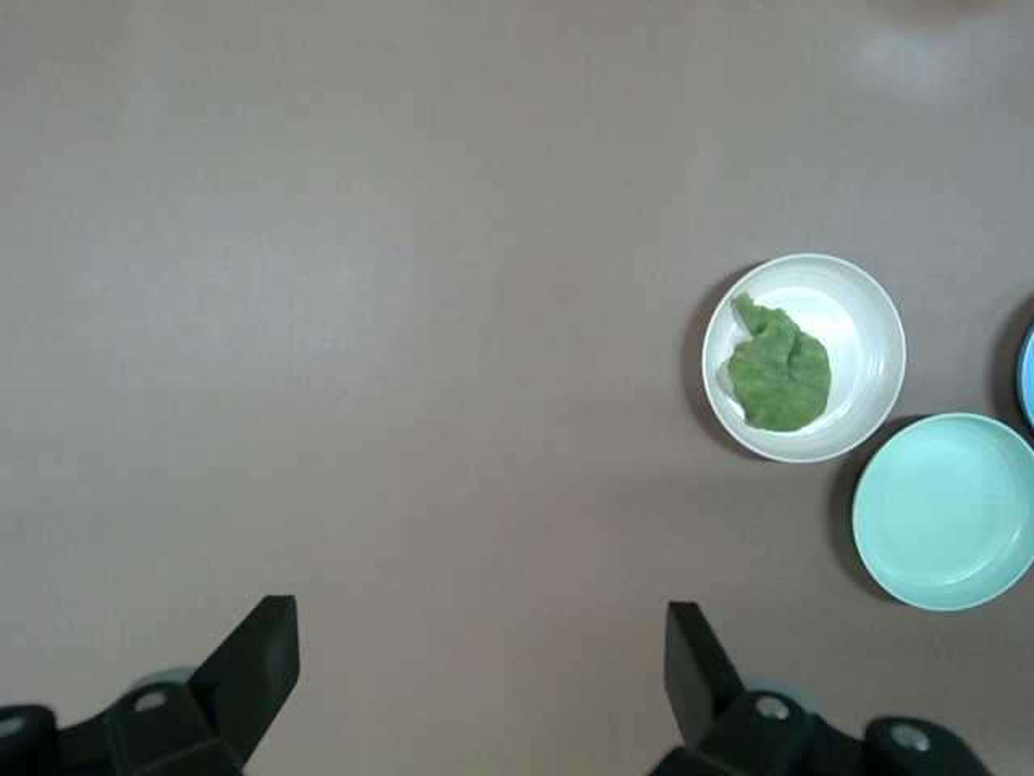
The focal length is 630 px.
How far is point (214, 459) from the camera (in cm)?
60.1
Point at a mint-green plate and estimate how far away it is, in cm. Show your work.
Pixel: (945, 492)
Edges: (943, 414), (943, 610)
Size in the image = 610 - 414 = 196 px
Real size ~ 19.7 cm
Distance = focal length * real size / size in the image = 630 * 19.7 / 196 = 63.3 cm
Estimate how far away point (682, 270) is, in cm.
60.5
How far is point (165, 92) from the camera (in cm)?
57.1
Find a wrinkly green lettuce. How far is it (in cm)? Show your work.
Pixel: (781, 375)
Edges: (773, 430), (785, 315)
Size in the image = sqrt((785 - 773)**2 + (430 - 315)**2) = 116 px
Real size ~ 11.2 cm
Distance = focal length * real size / size in the image = 630 * 11.2 / 116 = 60.8 cm
